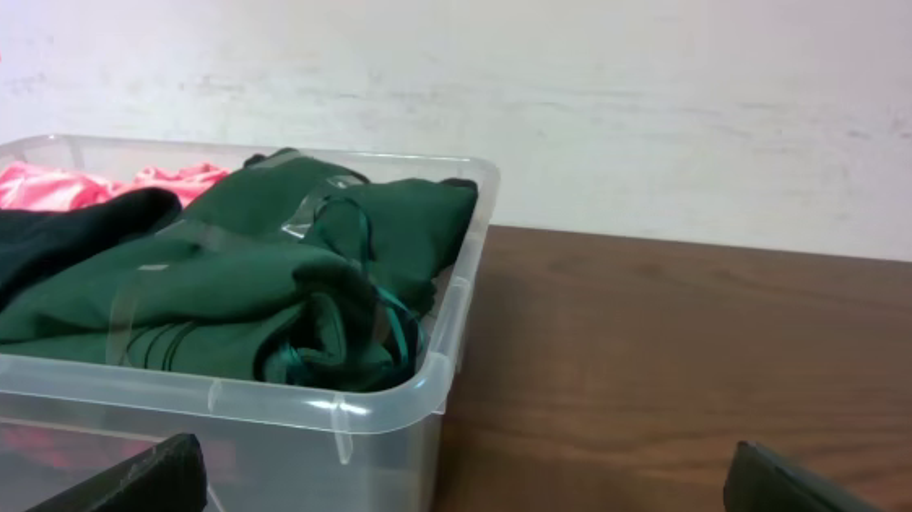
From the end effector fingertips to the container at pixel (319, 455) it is 10.1 cm.
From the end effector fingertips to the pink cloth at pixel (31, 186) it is 38.8 cm.
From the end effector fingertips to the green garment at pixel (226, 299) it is 11.5 cm.
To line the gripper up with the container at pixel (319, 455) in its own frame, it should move 5.0 cm left and 5.6 cm down.
